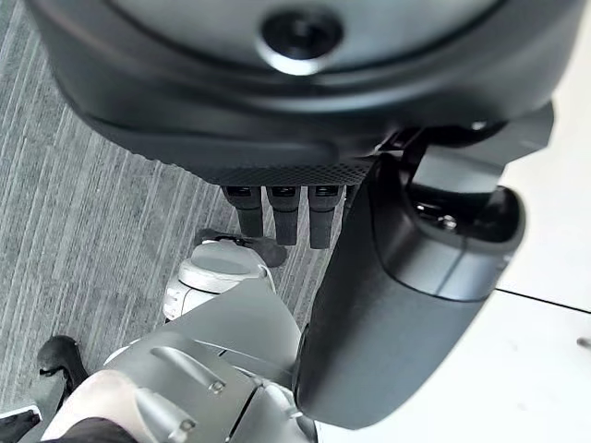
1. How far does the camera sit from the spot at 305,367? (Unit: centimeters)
8.2
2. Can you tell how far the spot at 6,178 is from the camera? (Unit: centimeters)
50.4
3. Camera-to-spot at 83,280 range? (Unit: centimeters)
56.8
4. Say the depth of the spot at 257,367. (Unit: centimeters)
15.1
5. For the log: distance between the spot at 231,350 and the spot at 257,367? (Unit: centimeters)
1.8
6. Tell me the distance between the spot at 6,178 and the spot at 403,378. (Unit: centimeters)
73.6
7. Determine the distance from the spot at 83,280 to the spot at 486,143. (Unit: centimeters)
72.1
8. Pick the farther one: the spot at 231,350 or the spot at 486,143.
spot at 231,350
